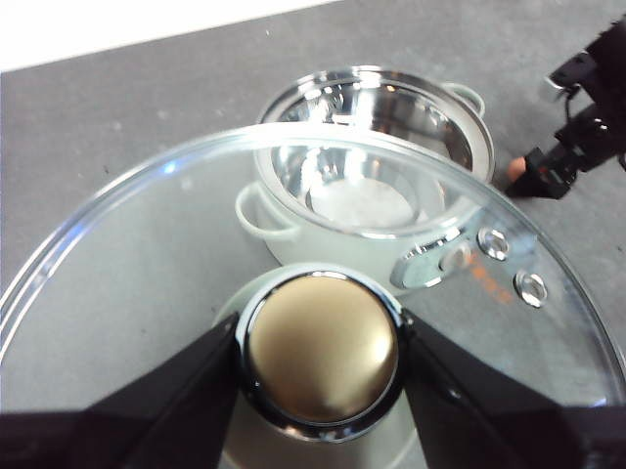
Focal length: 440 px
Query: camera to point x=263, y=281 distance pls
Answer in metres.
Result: The depth is 0.125 metres.
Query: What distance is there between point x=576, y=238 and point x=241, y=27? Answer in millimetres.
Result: Looks like 636 millimetres.
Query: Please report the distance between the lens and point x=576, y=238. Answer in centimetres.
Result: 54.1 centimetres, roughly.
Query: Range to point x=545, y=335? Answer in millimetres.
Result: Somewhere near 467 millimetres.
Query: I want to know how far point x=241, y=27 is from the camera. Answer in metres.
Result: Its depth is about 0.790 metres.
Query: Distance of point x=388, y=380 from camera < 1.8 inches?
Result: nope
